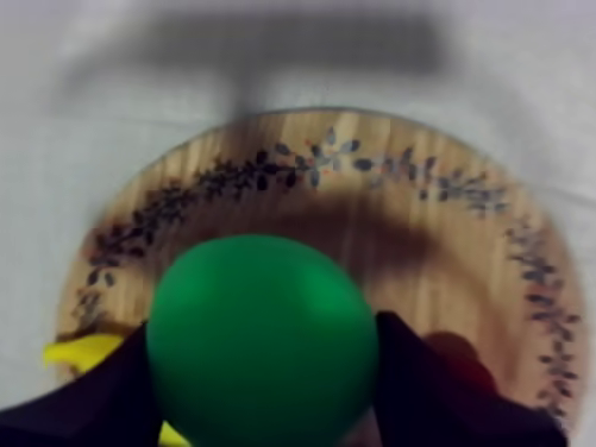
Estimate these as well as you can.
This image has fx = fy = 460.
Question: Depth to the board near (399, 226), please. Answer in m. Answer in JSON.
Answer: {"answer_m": 0.219}

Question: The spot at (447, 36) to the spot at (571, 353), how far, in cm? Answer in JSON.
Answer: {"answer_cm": 18.4}

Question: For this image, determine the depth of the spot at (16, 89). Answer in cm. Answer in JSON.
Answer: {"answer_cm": 22.5}

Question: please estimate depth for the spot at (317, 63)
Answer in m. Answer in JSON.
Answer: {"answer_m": 0.217}

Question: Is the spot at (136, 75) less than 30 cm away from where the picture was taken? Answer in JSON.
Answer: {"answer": true}

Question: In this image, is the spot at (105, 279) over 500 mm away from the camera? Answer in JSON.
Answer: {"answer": false}

